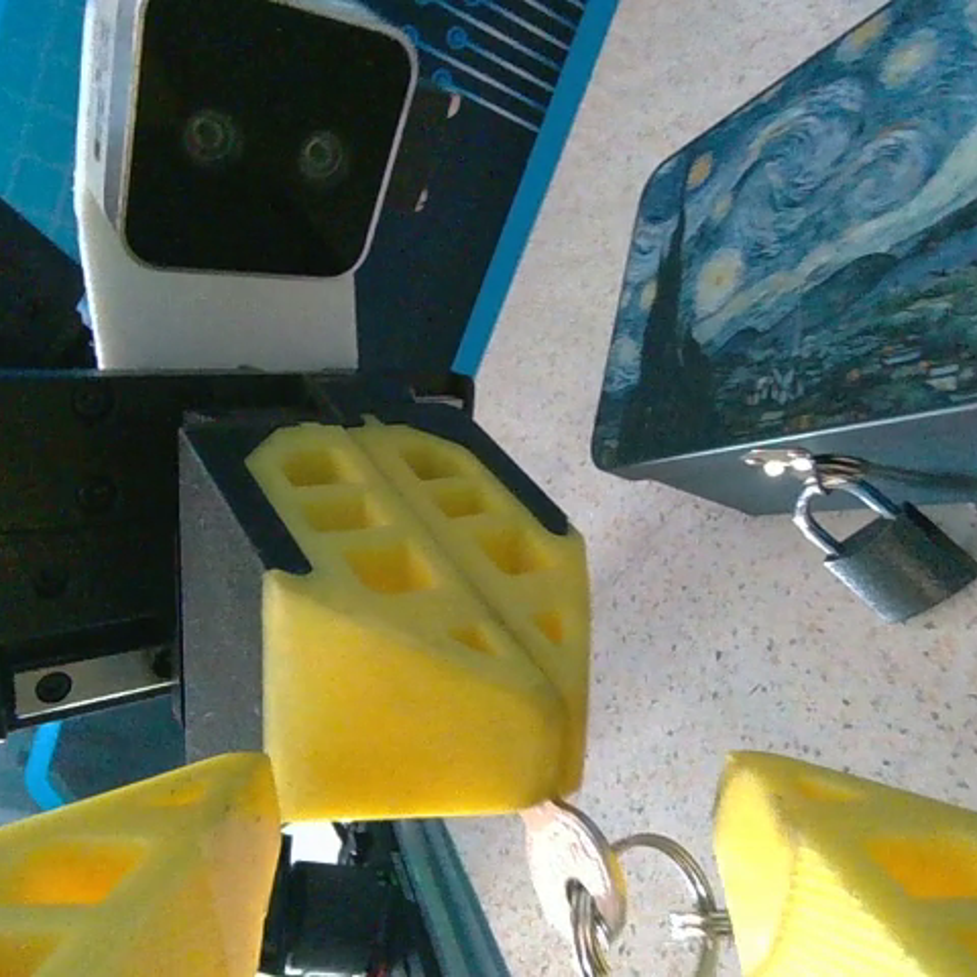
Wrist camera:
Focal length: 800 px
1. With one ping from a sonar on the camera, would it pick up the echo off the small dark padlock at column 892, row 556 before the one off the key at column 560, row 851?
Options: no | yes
no
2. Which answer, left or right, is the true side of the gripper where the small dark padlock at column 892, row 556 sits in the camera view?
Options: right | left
right
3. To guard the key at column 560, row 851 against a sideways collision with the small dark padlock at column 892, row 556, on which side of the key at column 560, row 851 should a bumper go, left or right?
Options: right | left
right
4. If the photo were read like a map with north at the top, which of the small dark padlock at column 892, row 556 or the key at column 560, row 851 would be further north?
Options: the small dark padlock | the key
the small dark padlock
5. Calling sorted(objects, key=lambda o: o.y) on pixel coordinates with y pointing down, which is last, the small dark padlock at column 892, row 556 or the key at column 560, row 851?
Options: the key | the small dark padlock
the key
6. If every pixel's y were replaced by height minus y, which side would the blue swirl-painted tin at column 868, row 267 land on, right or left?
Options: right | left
right
